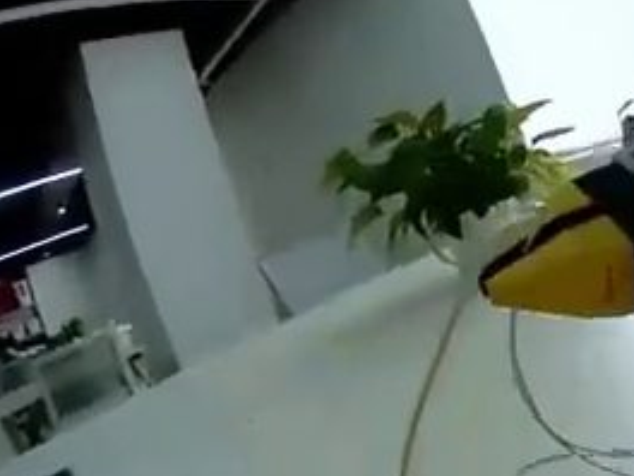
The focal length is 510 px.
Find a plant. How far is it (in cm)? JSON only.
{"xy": [423, 171], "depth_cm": 85.4}
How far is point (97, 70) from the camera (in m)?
2.480
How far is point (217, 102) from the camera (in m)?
3.804
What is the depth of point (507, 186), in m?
0.832
